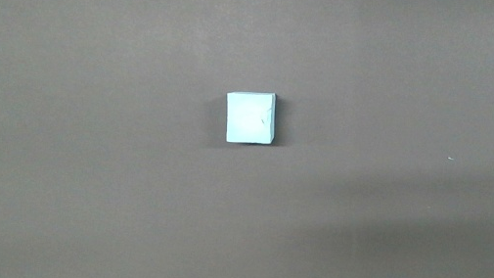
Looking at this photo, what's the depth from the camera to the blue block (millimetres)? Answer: Roughly 481 millimetres
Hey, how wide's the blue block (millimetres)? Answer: Roughly 60 millimetres
